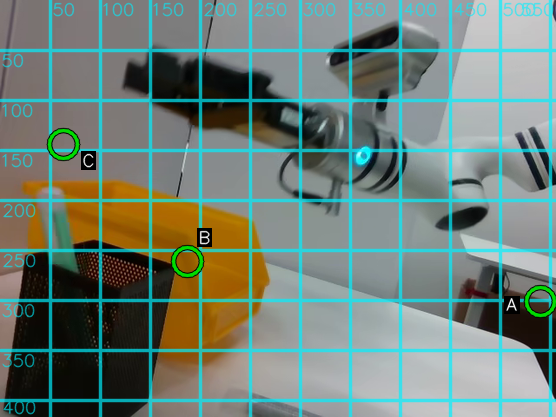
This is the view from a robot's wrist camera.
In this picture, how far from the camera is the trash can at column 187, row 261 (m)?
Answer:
I'd say 0.447 meters.
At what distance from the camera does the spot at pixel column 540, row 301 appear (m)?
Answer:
2.432 meters, roughly.
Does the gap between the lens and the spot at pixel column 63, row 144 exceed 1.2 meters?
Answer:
no
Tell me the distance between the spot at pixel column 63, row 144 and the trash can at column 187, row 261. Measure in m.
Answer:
approx 0.293 meters
